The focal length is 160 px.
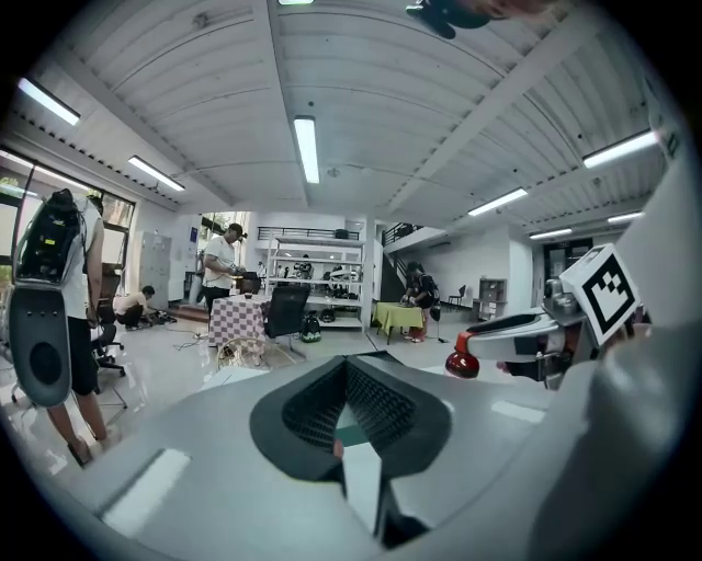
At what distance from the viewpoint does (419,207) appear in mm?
3572

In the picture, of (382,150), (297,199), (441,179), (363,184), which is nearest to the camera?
(382,150)

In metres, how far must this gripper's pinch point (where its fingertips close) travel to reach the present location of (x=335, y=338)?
3.003

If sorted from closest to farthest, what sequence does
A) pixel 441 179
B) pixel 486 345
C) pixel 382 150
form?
1. pixel 486 345
2. pixel 382 150
3. pixel 441 179

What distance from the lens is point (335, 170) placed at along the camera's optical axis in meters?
2.022

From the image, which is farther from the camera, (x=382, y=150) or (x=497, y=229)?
(x=497, y=229)

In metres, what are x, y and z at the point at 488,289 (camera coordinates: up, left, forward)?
(-0.353, -4.113, 3.985)

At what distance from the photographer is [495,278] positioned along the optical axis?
149.56 inches

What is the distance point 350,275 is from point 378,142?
7.637 feet

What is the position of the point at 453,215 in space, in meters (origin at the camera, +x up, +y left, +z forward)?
(1.616, -2.720, 3.699)

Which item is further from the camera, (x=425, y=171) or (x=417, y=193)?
(x=417, y=193)

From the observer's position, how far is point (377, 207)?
3832 mm

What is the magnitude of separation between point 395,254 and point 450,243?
214.4 centimetres

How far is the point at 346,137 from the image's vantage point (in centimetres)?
175.2

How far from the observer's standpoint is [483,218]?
3.493 metres

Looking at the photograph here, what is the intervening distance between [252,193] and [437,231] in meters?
5.114

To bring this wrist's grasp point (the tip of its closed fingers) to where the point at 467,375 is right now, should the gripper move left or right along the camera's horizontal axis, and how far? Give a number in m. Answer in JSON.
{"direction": "right", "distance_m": 0.128}

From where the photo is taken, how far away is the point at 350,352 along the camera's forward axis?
239.8 centimetres

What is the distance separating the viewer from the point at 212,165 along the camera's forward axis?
202.7 centimetres

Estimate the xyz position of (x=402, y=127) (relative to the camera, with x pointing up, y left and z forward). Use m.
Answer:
(1.779, -0.638, 1.503)

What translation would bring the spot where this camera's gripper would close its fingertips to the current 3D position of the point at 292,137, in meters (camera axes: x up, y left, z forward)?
(1.682, 0.651, 1.412)

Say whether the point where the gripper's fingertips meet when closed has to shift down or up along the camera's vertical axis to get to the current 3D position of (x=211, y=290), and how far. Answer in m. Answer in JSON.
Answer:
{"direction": "down", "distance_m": 0.116}

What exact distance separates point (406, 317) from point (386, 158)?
2.552 metres

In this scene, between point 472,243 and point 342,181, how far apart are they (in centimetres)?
445.7

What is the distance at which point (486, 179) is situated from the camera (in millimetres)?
2076

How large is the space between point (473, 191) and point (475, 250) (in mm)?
2610

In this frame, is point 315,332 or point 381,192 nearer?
point 315,332
